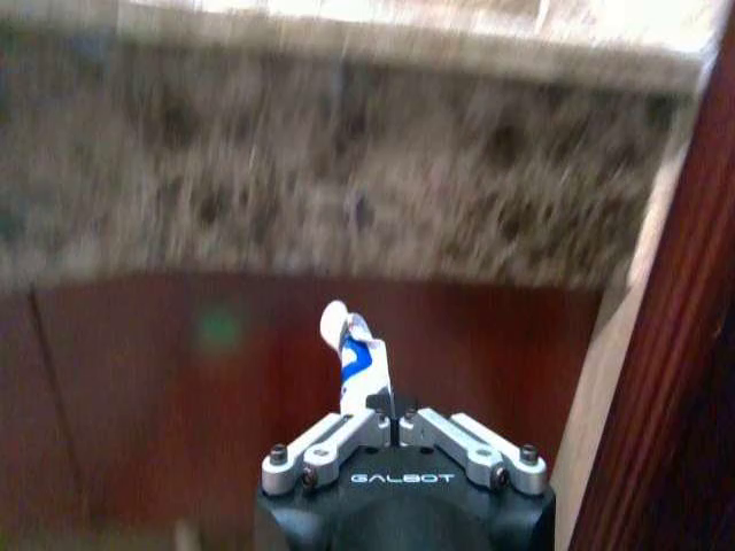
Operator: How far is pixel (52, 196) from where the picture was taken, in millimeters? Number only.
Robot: 382
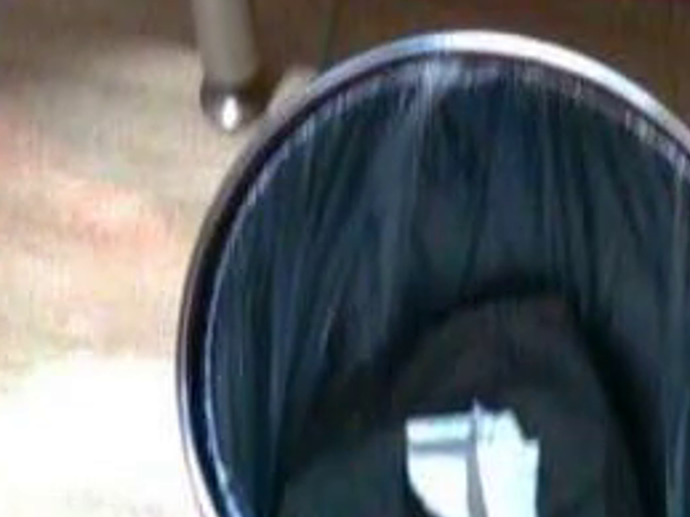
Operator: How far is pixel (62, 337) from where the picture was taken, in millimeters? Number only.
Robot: 640
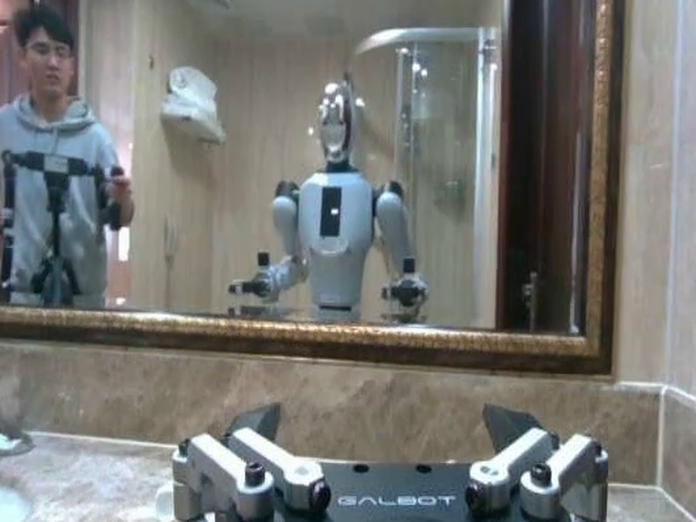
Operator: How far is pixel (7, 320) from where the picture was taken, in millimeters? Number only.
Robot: 794
